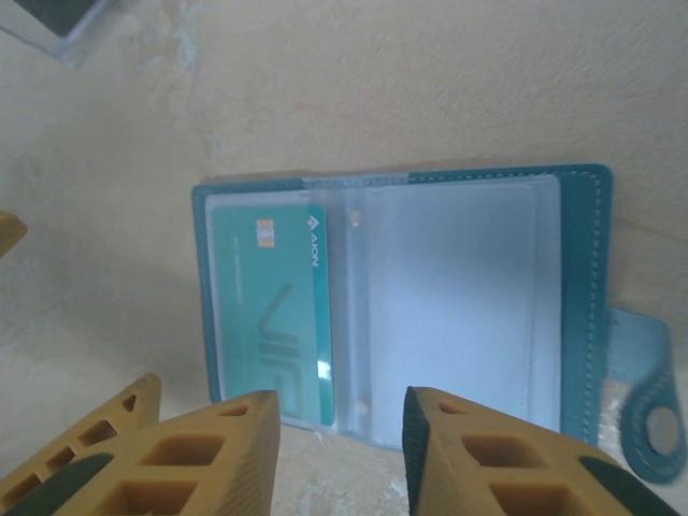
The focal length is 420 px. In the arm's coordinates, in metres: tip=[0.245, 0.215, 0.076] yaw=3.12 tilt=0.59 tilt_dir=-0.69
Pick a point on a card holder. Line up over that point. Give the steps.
Card holder: pixel (450, 291)
Where the gripper would land: (424, 336)
Error right in the image ≈ 0.009 m
Error up in the image ≈ 0.016 m
Image right, in the arm's axes = (cos(yaw), sin(yaw)) = (cos(3.12), sin(3.12)) = (-1.000, 0.022)
Image up, in the arm's axes = (-sin(yaw), cos(yaw)) = (-0.022, -1.000)
Move = error right * image right + error up * image up = 0.009 * (-1.000, 0.022) + 0.016 * (-0.022, -1.000) = (-0.009, -0.016) m
Target = tip + move = (0.245, 0.215) + (-0.009, -0.016) = (0.236, 0.199) m
Distance to move = sqrt((-0.009)^2 + (-0.016)^2) = 0.018 m
Lined up already (within 0.02 m)? 0.018 < 0.02, so yes
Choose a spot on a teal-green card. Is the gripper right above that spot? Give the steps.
Teal-green card: pixel (274, 311)
Where the gripper would land: (424, 336)
Error right in the image ≈ -0.061 m
Error up in the image ≈ 0.003 m
Image right, in the arm's axes = (cos(yaw), sin(yaw)) = (cos(3.12), sin(3.12)) = (-1.000, 0.022)
Image up, in the arm's axes = (-sin(yaw), cos(yaw)) = (-0.022, -1.000)
Move = error right * image right + error up * image up = -0.061 * (-1.000, 0.022) + 0.003 * (-0.022, -1.000) = (0.061, -0.004) m
Target = tip + move = (0.245, 0.215) + (0.061, -0.004) = (0.306, 0.211) m
Distance to move = sqrt(0.061^2 + (-0.004)^2) = 0.061 m
Lined up (within 0.02 m)? 0.061 >= 0.02, so no
